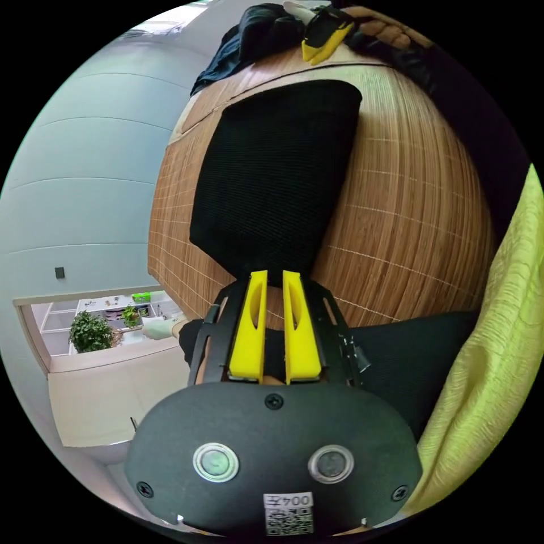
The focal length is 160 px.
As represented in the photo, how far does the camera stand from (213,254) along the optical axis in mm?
323

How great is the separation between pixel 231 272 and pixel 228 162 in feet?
0.715

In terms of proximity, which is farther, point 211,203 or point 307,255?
point 211,203

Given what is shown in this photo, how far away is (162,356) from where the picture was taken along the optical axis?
1.779 m

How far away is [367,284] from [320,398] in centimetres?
21.0

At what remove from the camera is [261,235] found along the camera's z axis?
245 millimetres

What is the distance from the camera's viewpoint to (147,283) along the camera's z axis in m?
1.445

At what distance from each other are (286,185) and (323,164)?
0.060 metres

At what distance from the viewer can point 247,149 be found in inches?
9.05

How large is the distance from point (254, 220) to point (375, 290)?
0.216 metres

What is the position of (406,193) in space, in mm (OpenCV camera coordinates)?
(186, -117, 160)

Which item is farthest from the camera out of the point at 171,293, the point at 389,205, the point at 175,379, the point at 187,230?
the point at 175,379

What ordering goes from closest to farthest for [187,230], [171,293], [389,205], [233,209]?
[389,205] < [233,209] < [187,230] < [171,293]

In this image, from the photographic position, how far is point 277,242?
0.235 meters

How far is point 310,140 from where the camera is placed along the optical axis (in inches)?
6.70

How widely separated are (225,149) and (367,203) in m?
0.287

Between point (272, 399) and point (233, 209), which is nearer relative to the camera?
point (272, 399)

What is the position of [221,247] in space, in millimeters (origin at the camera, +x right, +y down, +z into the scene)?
(-104, -57, 303)

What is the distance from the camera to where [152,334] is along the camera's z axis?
60.1 centimetres

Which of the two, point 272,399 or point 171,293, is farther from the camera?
point 171,293

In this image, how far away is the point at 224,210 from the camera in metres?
0.278

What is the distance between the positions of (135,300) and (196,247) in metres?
4.600

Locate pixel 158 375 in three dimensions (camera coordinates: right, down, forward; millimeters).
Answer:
(-1408, 1201, 1406)
